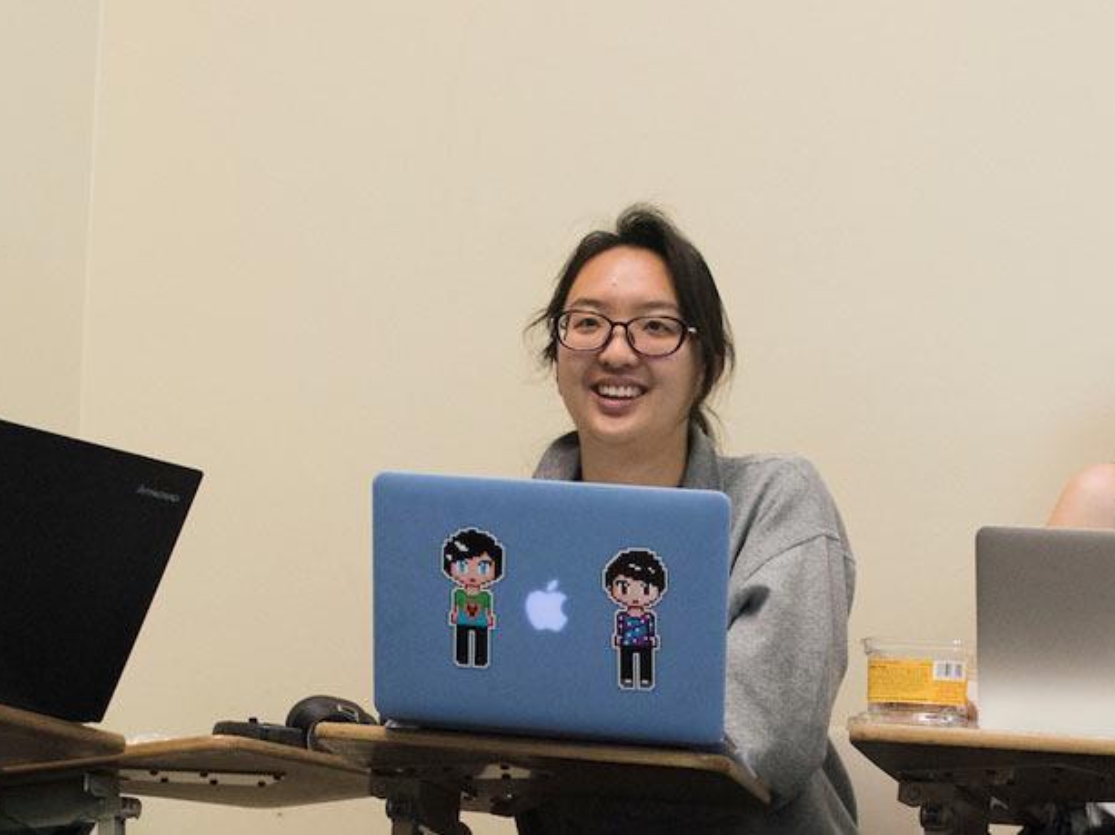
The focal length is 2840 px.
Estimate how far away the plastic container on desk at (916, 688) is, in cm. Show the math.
Opposite edges: (861, 685), (972, 684)
Real span ≈ 11.0 cm
Span in the image = sqrt((972 - 861)^2 + (685 - 684)^2) = 111 px
Depth = focal length * real span / span in the image = 2840 * 11.0 / 111 = 281.4 cm
